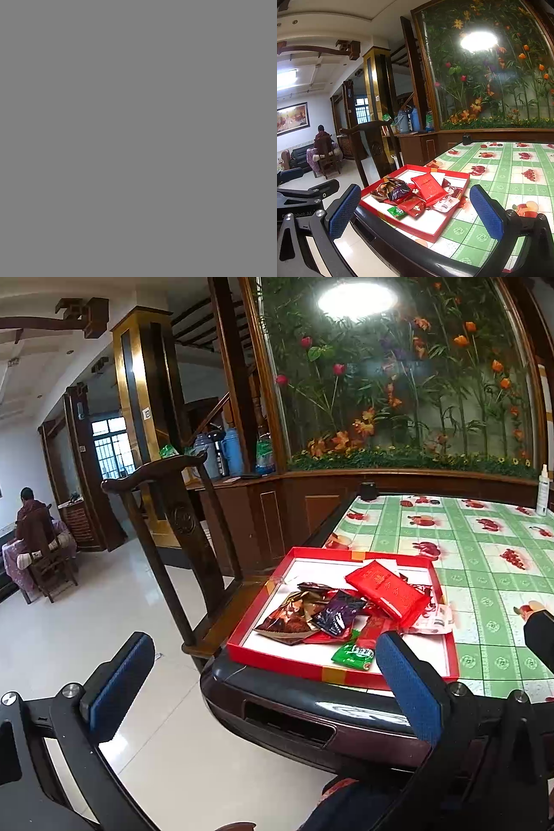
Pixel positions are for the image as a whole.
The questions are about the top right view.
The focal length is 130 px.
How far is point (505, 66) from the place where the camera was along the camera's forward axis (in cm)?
105.7

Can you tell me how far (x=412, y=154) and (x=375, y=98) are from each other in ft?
4.318

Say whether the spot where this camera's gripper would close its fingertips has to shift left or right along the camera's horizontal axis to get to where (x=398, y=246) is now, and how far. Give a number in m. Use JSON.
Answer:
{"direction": "left", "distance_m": 0.033}

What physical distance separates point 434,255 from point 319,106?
5687 millimetres

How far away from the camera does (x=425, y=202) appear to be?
289 mm

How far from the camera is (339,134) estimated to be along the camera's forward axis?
14.747 ft

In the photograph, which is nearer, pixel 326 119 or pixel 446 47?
pixel 446 47

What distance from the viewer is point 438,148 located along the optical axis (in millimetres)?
1825

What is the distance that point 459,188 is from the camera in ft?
1.114

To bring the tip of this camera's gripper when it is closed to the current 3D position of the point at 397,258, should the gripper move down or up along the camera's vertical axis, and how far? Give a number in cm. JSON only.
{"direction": "down", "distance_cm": 17.1}

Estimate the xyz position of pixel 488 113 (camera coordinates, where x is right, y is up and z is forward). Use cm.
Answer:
(86.0, 30.3, 136.8)

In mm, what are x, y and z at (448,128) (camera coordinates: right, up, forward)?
(443, 140, 1709)

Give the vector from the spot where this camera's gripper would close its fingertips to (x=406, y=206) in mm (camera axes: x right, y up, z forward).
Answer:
(-21, -113, 149)

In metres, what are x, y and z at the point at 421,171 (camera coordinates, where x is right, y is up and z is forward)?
(0.023, -0.126, 0.500)

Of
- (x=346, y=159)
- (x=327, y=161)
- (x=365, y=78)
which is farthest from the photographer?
(x=346, y=159)

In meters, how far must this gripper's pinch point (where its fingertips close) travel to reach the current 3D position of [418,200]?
0.200

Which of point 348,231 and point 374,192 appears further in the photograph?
point 348,231

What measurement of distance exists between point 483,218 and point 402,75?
541.4 cm

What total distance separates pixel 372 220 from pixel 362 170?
0.507 m

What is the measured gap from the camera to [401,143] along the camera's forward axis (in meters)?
2.045

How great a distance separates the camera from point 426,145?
180.6 centimetres

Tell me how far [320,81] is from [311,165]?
112.89 inches

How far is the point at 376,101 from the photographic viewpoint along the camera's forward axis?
2.327 meters

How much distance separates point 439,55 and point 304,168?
4680mm

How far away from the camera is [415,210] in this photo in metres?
0.265

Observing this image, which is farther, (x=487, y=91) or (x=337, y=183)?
(x=487, y=91)

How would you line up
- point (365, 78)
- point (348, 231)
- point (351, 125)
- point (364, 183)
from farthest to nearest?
point (351, 125), point (365, 78), point (348, 231), point (364, 183)
